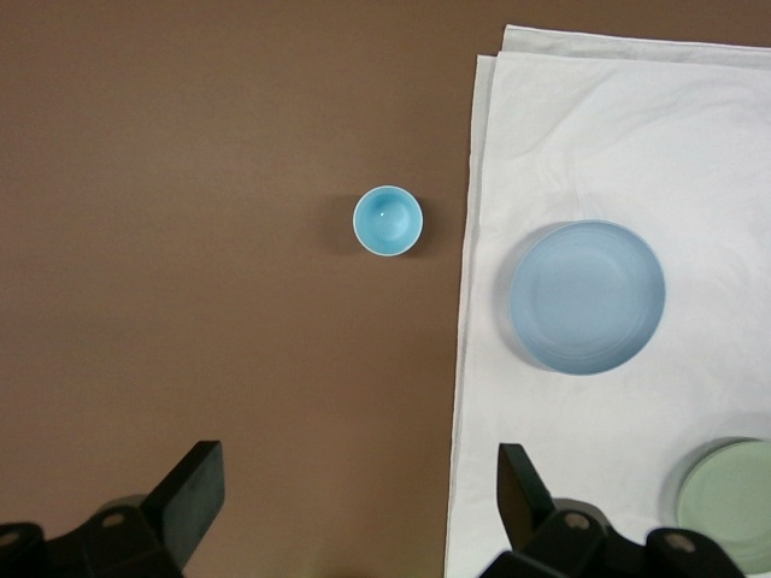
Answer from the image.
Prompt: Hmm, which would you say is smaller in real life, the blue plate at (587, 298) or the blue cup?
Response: blue cup

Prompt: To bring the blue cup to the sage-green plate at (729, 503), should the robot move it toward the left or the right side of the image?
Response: right

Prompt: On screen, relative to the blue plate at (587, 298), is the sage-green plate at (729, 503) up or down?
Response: down

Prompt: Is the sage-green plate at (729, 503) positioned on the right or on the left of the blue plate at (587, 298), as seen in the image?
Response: right

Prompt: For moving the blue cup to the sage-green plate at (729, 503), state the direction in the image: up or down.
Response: down

